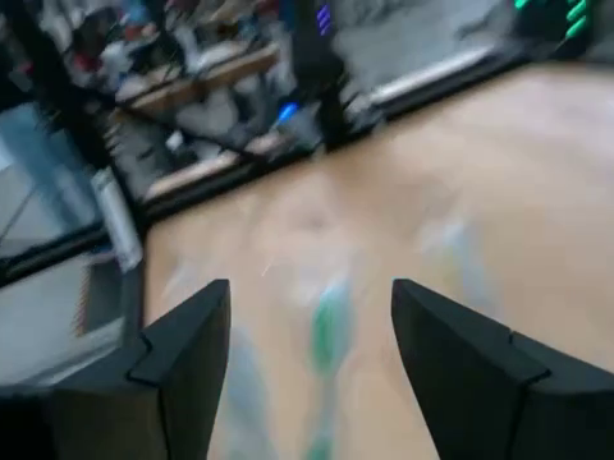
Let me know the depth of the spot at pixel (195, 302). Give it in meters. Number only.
0.087
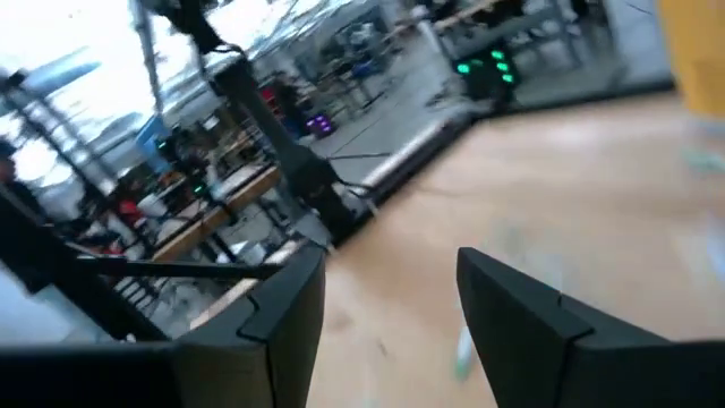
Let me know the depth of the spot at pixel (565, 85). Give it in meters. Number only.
2.988
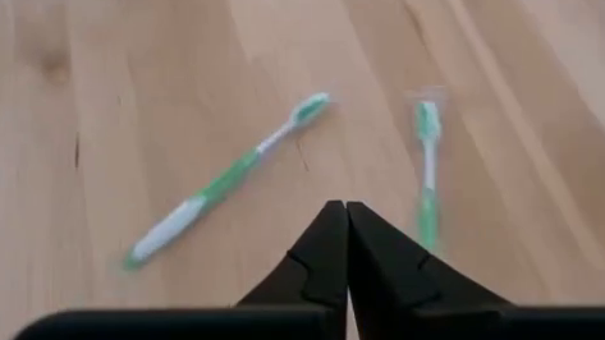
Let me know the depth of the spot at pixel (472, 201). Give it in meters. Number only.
0.284
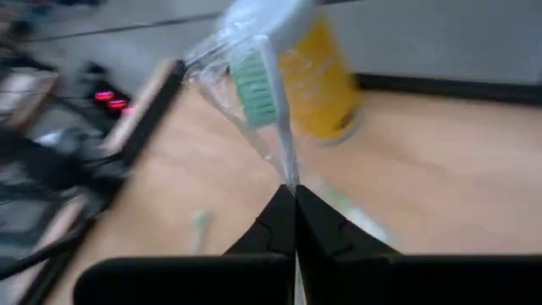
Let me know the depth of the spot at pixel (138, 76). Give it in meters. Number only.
3.028
